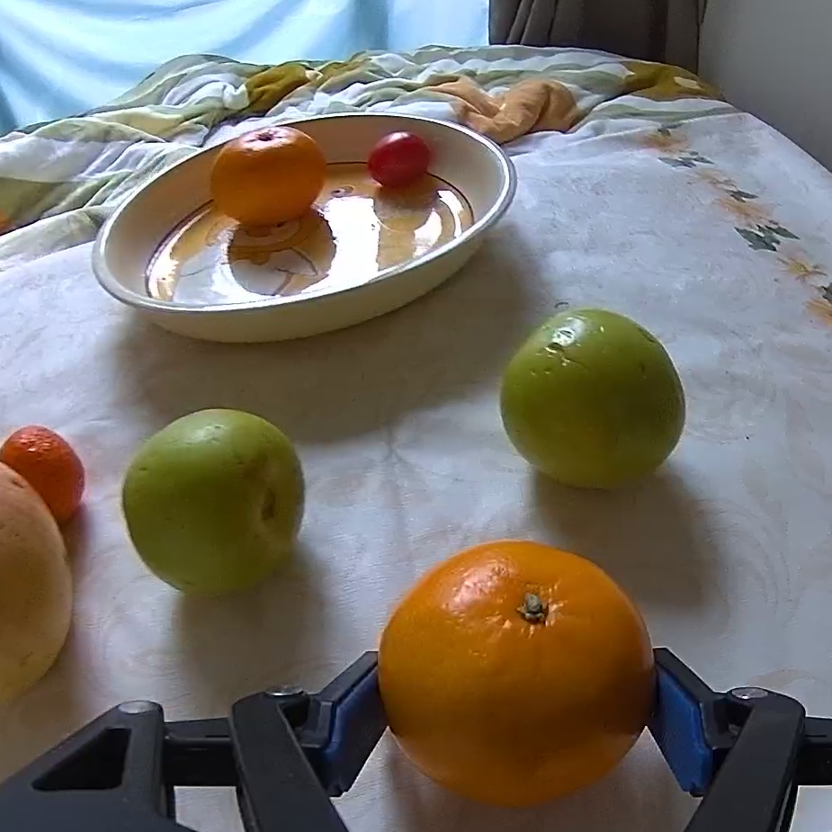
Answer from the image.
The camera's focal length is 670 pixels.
The apple at pixel [214, 487] and the orange at pixel [514, 661] differ in depth, and the closer of them is the orange.
The breadth of the orange at pixel [514, 661] is about 5.2 cm.
